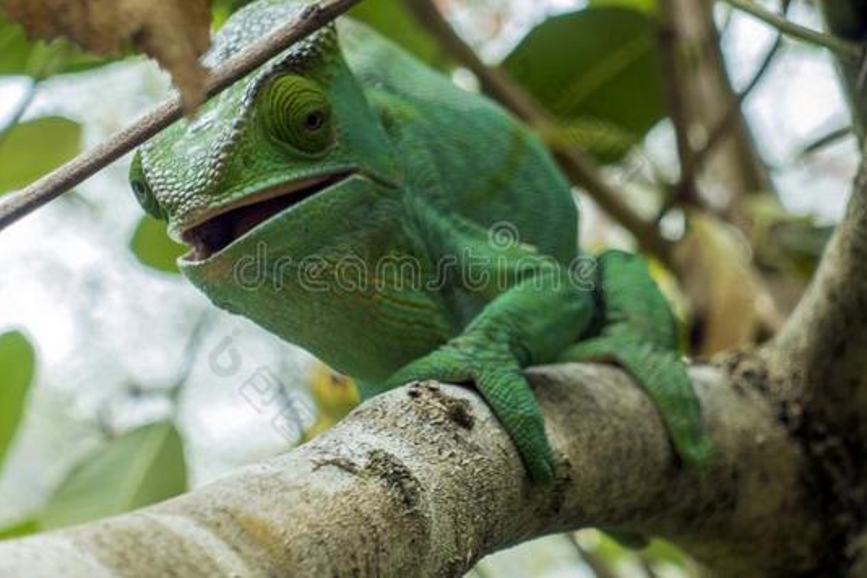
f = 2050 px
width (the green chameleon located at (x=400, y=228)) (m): 0.056
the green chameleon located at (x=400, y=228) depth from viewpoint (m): 0.379
